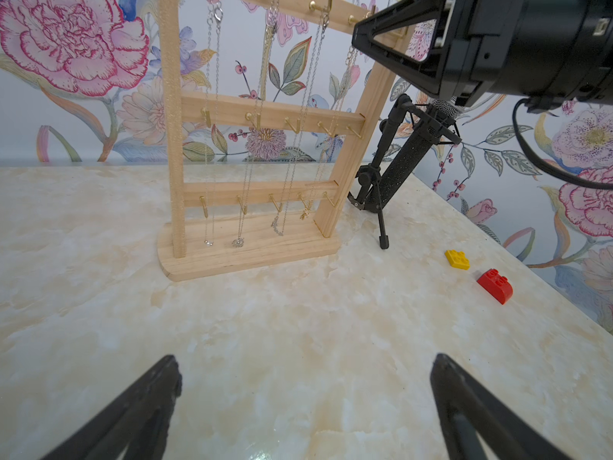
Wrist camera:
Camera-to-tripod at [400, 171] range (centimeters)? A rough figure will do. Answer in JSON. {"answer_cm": 46}
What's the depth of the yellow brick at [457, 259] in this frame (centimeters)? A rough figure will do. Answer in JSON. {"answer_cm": 45}
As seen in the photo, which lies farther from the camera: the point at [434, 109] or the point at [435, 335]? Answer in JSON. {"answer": "point at [434, 109]"}
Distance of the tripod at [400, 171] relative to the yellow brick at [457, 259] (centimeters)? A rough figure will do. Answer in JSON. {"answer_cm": 17}
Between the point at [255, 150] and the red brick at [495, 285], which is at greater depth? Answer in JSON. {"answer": "point at [255, 150]"}
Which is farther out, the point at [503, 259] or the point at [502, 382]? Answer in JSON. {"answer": "point at [503, 259]"}
